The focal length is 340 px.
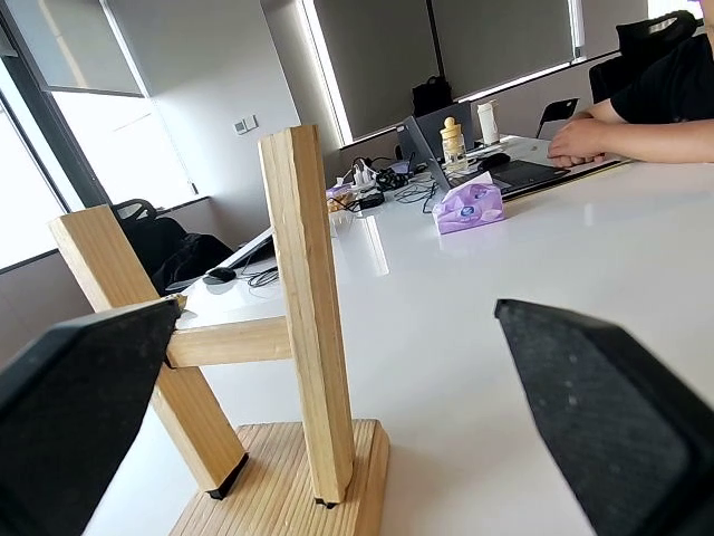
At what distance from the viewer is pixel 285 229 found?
15.6 cm

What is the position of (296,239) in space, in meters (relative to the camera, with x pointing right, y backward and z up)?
(-0.023, -0.156, 0.023)

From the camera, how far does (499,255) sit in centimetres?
50.1

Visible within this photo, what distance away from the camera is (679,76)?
68.2 centimetres

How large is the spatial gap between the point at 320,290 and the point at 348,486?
126mm

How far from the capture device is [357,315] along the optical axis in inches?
18.66

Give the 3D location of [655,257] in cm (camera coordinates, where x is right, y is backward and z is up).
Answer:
(33.5, -36.6, 3.4)

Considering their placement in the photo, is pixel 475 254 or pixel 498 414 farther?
pixel 475 254

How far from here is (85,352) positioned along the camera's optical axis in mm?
62

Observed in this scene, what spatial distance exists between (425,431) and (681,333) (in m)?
0.213

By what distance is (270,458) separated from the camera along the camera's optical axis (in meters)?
0.249

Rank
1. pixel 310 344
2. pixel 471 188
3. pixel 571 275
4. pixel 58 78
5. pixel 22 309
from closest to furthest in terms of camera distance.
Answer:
pixel 310 344 < pixel 571 275 < pixel 471 188 < pixel 22 309 < pixel 58 78

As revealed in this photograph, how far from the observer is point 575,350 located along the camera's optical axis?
6.3 centimetres

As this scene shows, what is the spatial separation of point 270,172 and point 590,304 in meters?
0.332

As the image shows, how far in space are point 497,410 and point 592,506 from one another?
21.3cm

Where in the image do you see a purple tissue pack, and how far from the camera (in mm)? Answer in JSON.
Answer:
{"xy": [469, 206], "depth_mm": 638}

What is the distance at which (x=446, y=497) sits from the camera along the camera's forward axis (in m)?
0.209

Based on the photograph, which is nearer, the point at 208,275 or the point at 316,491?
the point at 316,491
